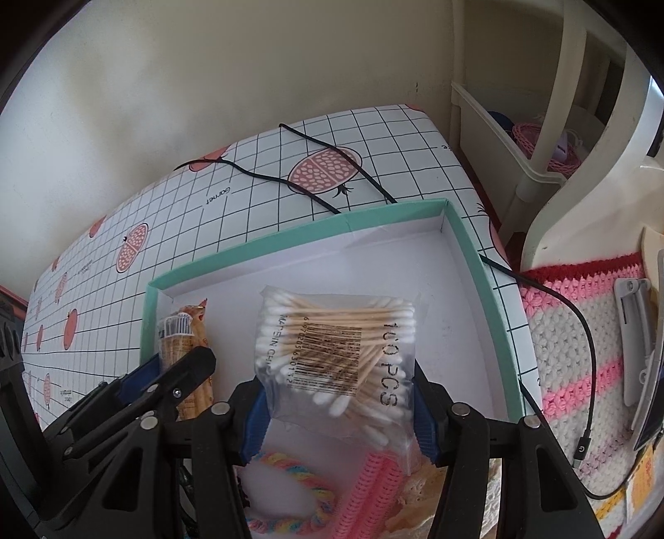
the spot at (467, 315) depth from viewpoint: 13.9 centimeters
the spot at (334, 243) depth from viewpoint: 16.5 centimeters
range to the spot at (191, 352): 12.6 centimeters
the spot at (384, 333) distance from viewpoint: 10.6 centimeters
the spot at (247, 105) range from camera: 28.6 centimeters
